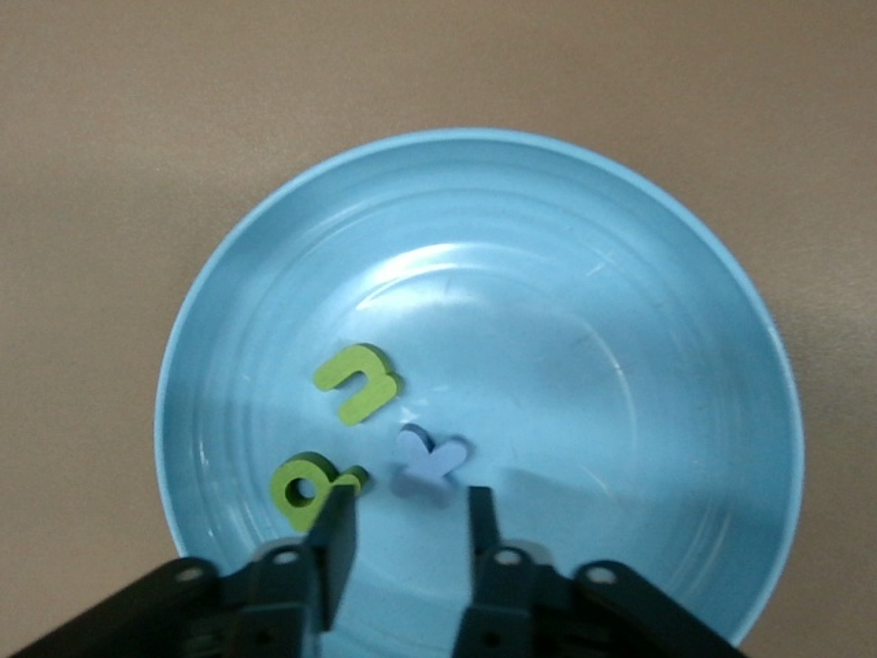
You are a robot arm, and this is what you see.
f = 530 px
remaining fingertip advance to the round blue plastic plate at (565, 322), in cm?
1.7cm
How far do you have to raise or lower the gripper, in its own frame, to point straight at the round blue plastic plate, in cm?
up 6.5cm
What's the sideways correction so the jaws line up with the round blue plastic plate, in cm?
right 5.1cm
